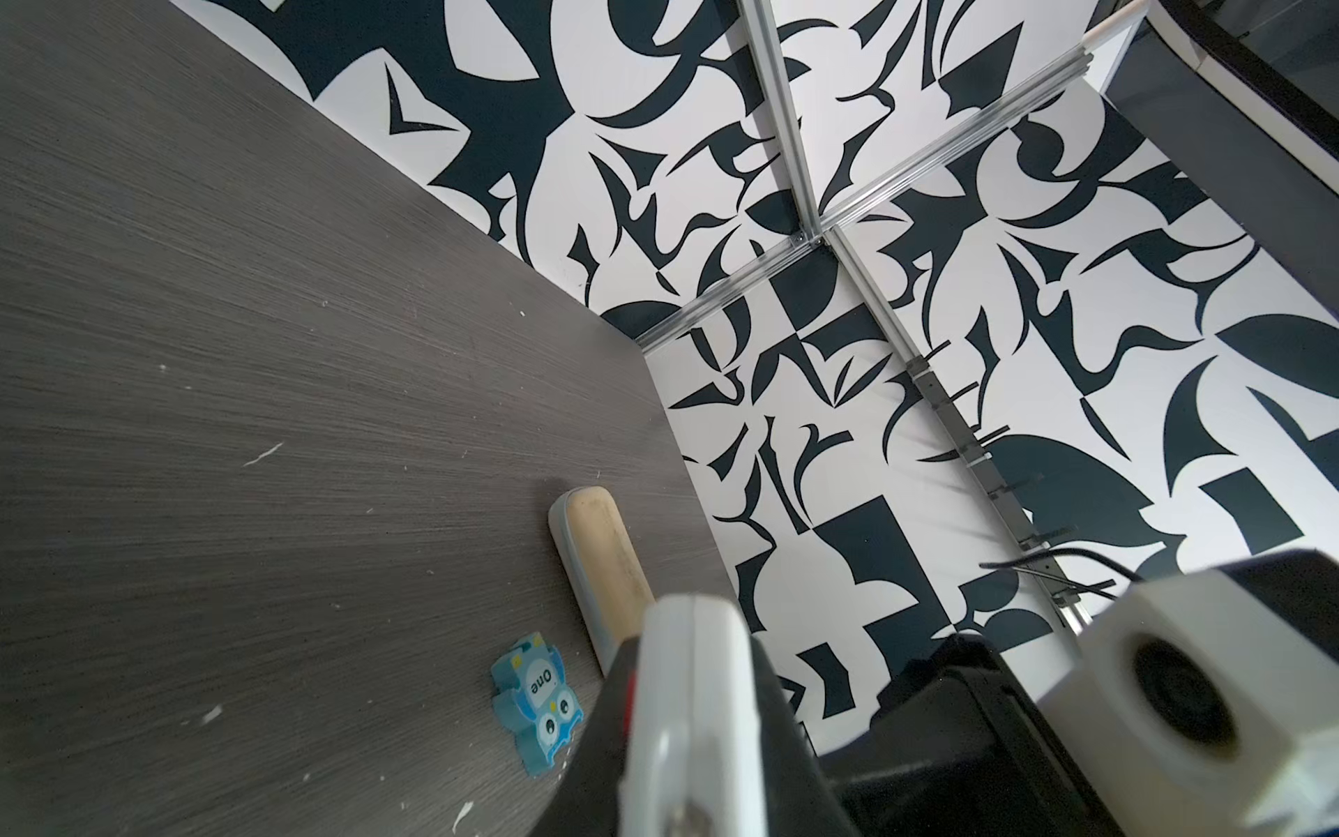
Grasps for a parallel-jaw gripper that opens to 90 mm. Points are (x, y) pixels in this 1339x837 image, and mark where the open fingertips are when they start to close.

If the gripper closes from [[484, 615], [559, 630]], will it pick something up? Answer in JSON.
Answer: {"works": false, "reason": "misses"}

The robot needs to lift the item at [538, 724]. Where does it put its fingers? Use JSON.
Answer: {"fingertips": [[488, 649], [538, 790]]}

